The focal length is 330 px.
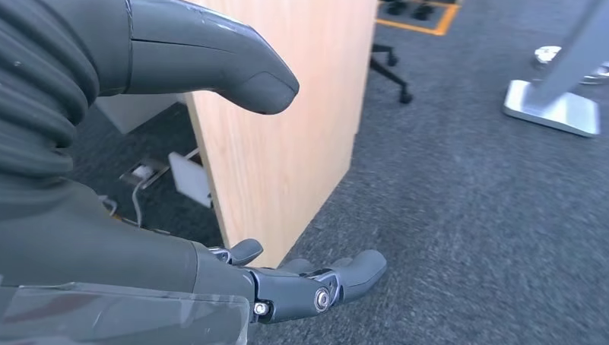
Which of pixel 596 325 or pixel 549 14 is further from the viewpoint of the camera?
pixel 549 14

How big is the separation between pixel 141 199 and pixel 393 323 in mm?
813

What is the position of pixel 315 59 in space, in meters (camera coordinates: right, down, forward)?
(0.021, -0.209, 0.609)

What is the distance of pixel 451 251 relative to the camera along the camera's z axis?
3.061 ft

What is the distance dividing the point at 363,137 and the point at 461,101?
0.571 metres

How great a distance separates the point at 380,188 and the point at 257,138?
2.139 feet

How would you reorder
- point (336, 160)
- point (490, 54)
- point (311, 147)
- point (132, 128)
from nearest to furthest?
1. point (311, 147)
2. point (336, 160)
3. point (132, 128)
4. point (490, 54)

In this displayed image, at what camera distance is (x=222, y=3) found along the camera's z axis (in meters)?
0.361

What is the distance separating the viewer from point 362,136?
1.281 metres

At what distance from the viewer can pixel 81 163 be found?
110.2 cm

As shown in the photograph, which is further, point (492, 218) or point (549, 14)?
point (549, 14)

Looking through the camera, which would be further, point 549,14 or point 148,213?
point 549,14

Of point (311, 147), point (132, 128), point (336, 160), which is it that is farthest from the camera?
point (132, 128)

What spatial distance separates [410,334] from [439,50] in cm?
163.3

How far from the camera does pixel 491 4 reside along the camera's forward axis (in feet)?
8.123

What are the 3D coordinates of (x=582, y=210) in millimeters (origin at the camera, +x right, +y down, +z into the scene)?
(900, 123, 1072)

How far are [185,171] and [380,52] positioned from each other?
50.75 inches

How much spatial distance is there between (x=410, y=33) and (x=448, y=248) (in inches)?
60.32

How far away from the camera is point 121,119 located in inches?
47.37

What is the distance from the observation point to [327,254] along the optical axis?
2.951ft

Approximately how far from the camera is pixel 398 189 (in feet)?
3.585

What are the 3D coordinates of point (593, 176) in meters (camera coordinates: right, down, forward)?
(1.035, 0.015, 1.186)

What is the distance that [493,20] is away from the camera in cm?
225.4
